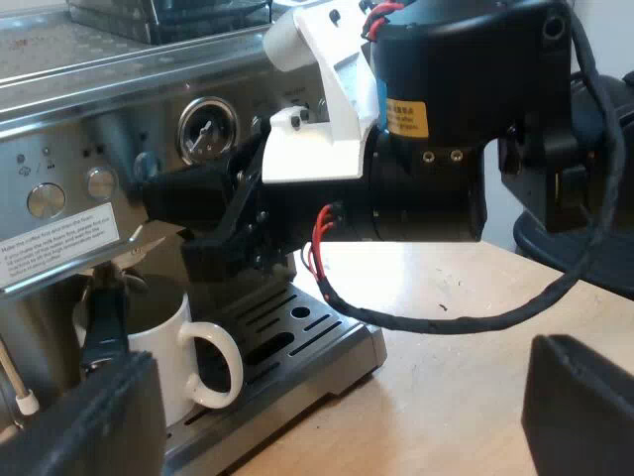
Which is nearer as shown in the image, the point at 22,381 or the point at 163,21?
the point at 163,21

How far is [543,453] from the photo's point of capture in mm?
113

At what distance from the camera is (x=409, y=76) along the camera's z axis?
0.237 m

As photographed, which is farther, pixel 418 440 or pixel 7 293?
pixel 418 440

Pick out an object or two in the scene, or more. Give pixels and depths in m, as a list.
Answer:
- white mug (163, 347): 0.425 m
- table (467, 347): 0.624 m
- espresso machine (89, 99): 0.310 m
- pressure gauge (208, 129): 0.371 m

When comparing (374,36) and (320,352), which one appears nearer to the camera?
(374,36)

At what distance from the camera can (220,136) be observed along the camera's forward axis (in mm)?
380

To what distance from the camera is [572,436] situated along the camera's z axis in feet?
0.333

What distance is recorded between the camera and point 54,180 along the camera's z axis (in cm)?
31.1

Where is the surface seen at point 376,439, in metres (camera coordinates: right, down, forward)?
(0.045, 0.162, 0.522)

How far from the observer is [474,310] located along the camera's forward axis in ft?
2.222

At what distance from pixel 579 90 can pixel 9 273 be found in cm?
28.5

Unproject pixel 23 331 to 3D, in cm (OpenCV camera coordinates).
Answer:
(-21.6, 5.6, 43.4)

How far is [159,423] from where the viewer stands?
119mm

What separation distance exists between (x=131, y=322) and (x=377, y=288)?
0.357 m

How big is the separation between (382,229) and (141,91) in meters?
0.155

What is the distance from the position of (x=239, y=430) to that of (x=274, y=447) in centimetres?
5.9

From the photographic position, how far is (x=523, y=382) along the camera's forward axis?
0.582 metres
